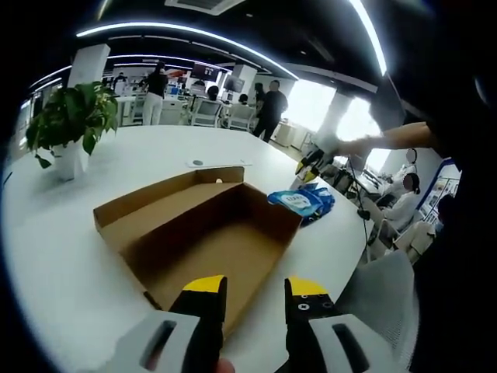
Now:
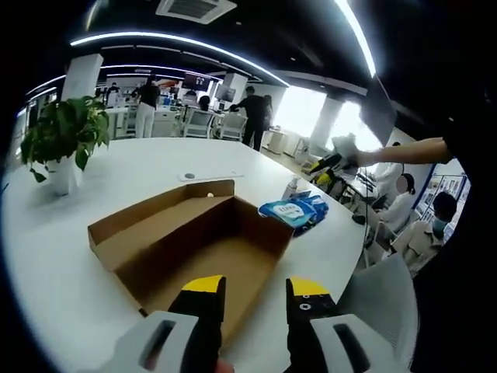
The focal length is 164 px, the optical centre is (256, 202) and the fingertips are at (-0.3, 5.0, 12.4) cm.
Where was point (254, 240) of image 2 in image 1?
[261, 227]
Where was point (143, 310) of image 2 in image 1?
[148, 293]
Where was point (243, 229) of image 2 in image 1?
[253, 214]
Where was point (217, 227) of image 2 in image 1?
[226, 212]
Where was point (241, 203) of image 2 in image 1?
[250, 190]
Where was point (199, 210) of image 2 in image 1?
[207, 195]
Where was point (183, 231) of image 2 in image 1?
[191, 215]
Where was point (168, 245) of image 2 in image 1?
[175, 228]
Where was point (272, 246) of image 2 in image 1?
[280, 234]
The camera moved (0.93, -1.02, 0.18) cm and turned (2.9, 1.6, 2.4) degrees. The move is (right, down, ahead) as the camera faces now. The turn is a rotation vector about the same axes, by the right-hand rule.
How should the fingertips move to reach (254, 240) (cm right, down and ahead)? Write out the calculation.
Same point in image 1: (261, 227)
Lens distortion: small
Without the rotation = (261, 227) rotated by (-2.9, -1.6, -2.4) degrees = (258, 235)
Parallax in y = 235 - 240 = -5 px, too small to triangulate
Depth by eye ~ 37.5 cm
Right of the camera = (x - centre x) * depth / focal length = (254 - 256) * 37.5 / 164 = -0.5 cm
Down from the camera = (y - centre y) * depth / focal length = (240 - 202) * 37.5 / 164 = 8.7 cm
Offset = (right, down, depth) - fingertips = (-0.5, 8.7, 37.5) - (-0.3, 5.0, 12.4) = (-0.2, 3.7, 25.1) cm
Between the fingers? no
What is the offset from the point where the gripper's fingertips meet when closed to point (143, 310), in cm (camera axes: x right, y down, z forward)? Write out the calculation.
Same point in image 1: (148, 293)
Lens distortion: too large to triangulate
Depth by eye ~ 11.4 cm
Right of the camera ~ -12.0 cm
Down from the camera ~ 11.5 cm
Offset = (right, down, depth) - fingertips = (-12.0, 11.5, 11.4) - (-0.3, 5.0, 12.4) = (-11.7, 6.5, -1.0) cm
Between the fingers? no
